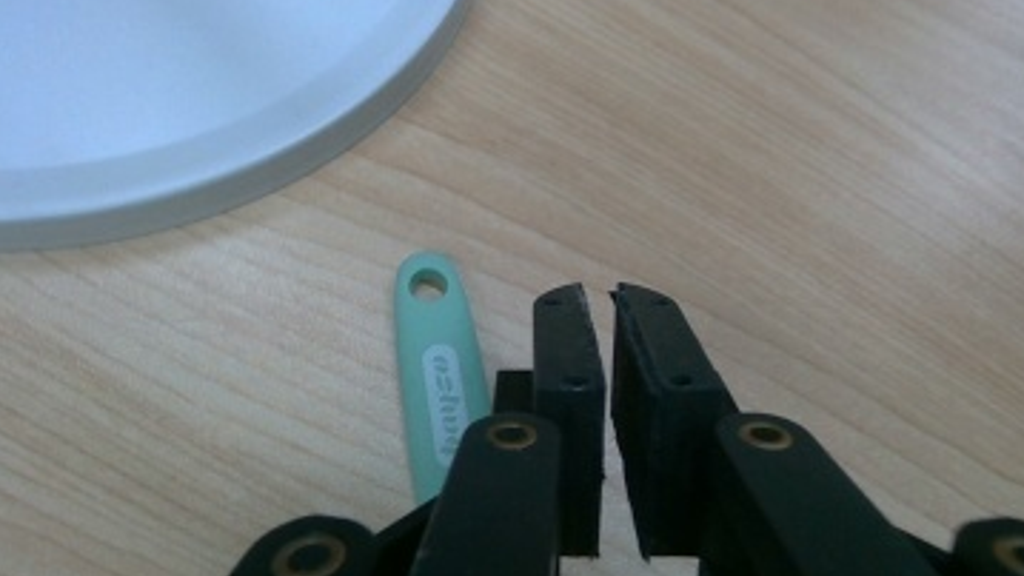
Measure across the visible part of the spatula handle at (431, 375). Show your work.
Real size: about 1.7 cm
Edges: (401, 379), (483, 370)
Apparent size = sqrt((483 - 401)^2 + (379 - 370)^2) = 82 px
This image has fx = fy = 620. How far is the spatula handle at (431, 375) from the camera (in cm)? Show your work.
Distance = focal length * real size / apparent size = 620 * 1.7 / 82 = 12.9 cm
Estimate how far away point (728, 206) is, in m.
0.158
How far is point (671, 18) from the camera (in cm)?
17.8
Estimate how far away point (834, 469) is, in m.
0.066
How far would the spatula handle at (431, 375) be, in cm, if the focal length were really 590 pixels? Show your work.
Distance = focal length * real size / apparent size = 590 * 1.7 / 82 = 12.2 cm
